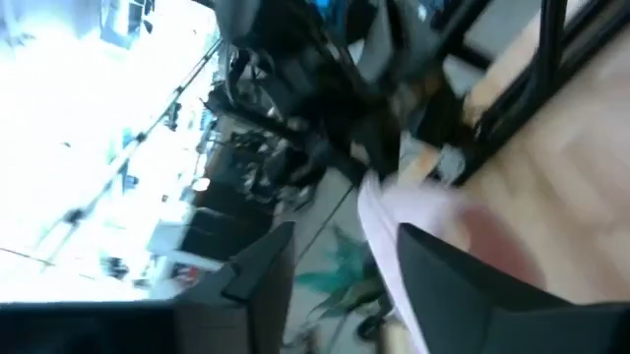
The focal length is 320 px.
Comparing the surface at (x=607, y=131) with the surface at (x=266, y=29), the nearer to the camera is the surface at (x=266, y=29).
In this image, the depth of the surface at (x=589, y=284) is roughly 0.334 m.
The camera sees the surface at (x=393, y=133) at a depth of 0.269 m.
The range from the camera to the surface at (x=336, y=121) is 0.273 m.
